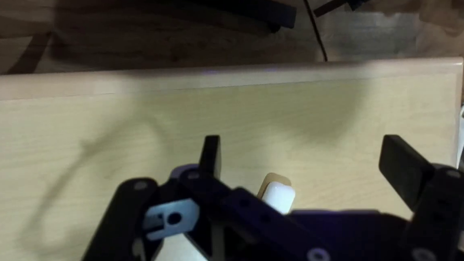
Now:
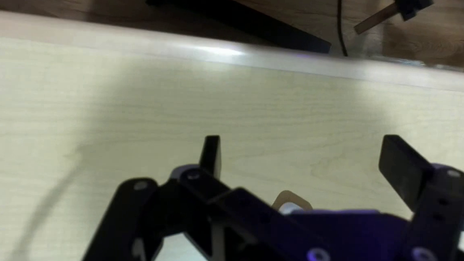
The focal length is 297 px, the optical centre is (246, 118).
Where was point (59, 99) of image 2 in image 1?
[92, 137]
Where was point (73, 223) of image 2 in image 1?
hidden
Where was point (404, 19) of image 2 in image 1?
[352, 8]
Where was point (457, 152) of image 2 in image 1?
[395, 123]
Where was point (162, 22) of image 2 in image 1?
[131, 7]
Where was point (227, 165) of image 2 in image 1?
[226, 162]
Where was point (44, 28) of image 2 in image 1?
[68, 85]
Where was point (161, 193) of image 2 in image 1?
on the gripper
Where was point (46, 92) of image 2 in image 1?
[81, 134]
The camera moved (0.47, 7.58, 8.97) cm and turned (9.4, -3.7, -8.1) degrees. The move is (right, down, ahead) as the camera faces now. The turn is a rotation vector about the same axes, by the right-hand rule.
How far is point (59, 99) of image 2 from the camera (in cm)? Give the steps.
Same point in image 1: (92, 137)
Lens distortion: small
Corrected for the turn = (92, 137) rotated by (-9.4, 3.7, 8.1) degrees = (109, 165)
Parallax in y = 165 - 99 = 66 px
Pixels from centre = 165 - 118 = 47 px
Depth = (focal length * move down - pixels from centre * move ahead) / parallax = (297 * 7.58 - 47 * 8.97) / 66 = (2251.26 - 421.59) / 66 = 1829.67 / 66 = 27.7 cm
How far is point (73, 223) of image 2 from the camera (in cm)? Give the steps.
Same point in image 1: hidden, so can't triangulate
Estimated depth ~ 28.1 cm
